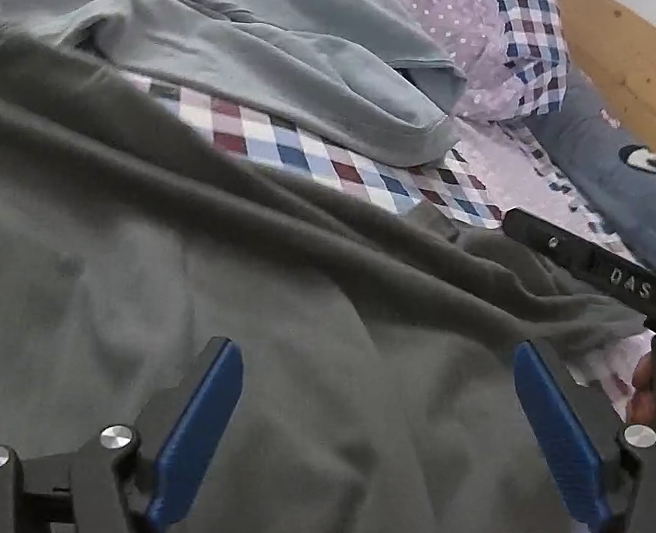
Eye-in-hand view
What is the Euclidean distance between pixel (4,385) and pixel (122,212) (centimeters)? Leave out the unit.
10.6
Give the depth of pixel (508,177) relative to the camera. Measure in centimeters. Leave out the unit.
56.4
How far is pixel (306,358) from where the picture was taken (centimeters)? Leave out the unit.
18.9
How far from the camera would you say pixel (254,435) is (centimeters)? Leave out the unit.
14.8
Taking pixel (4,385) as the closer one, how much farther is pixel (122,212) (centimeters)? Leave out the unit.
8.3
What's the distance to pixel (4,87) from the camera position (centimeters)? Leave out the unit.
19.2
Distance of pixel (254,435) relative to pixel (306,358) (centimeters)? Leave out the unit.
4.8
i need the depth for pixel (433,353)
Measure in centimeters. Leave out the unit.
23.2
